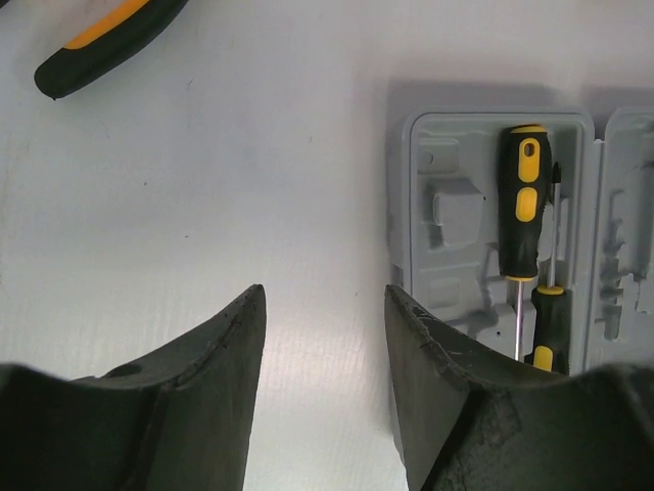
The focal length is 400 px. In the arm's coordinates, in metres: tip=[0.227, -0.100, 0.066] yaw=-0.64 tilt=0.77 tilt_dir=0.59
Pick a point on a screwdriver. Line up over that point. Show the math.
Screwdriver: at (525, 152)
Where the gripper would land: (292, 267)
Gap right in the image ≈ 0.120 m
Gap up in the image ≈ 0.056 m
Image right, in the arm's axes = (cos(yaw), sin(yaw)) = (cos(-0.64), sin(-0.64)) = (0.802, -0.597)
Image up, in the arm's axes = (-sin(yaw), cos(yaw)) = (0.597, 0.802)
Move = gap right × image right + gap up × image up = 0.120 × (0.802, -0.597) + 0.056 × (0.597, 0.802) = (0.130, -0.027) m
New position = tip + move = (0.227, -0.100) + (0.130, -0.027) = (0.357, -0.127) m
Distance to move = √(0.130² + (-0.027)²) = 0.133 m
Lined up before moving (within 0.02 m)? 0.133 ≥ 0.02, so no
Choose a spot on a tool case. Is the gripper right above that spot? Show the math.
Tool case: at (441, 164)
Where the gripper would land: (292, 267)
Gap right in the image ≈ 0.080 m
Gap up in the image ≈ 0.051 m
Image right, in the arm's axes = (cos(yaw), sin(yaw)) = (cos(-0.64), sin(-0.64)) = (0.802, -0.597)
Image up, in the arm's axes = (-sin(yaw), cos(yaw)) = (0.597, 0.802)
Move = gap right × image right + gap up × image up = 0.080 × (0.802, -0.597) + 0.051 × (0.597, 0.802) = (0.095, -0.007) m
New position = tip + move = (0.227, -0.100) + (0.095, -0.007) = (0.322, -0.107) m
Distance to move = √(0.095² + (-0.007)²) = 0.095 m
Lined up (within 0.02 m)? 0.095 ≥ 0.02, so no
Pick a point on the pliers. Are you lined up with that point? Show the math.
Pliers: at (128, 30)
Where the gripper would land: (292, 267)
Gap right in the image ≈ -0.064 m
Gap up in the image ≈ 0.099 m
Image right, in the arm's axes = (cos(yaw), sin(yaw)) = (cos(-0.64), sin(-0.64)) = (0.802, -0.597)
Image up, in the arm's axes = (-sin(yaw), cos(yaw)) = (0.597, 0.802)
Move = gap right × image right + gap up × image up = -0.064 × (0.802, -0.597) + 0.099 × (0.597, 0.802) = (0.008, 0.118) m
New position = tip + move = (0.227, -0.100) + (0.008, 0.118) = (0.235, 0.018) m
Distance to move = √(0.008² + 0.118²) = 0.118 m
Lined up (within 0.02 m)? 0.118 ≥ 0.02, so no
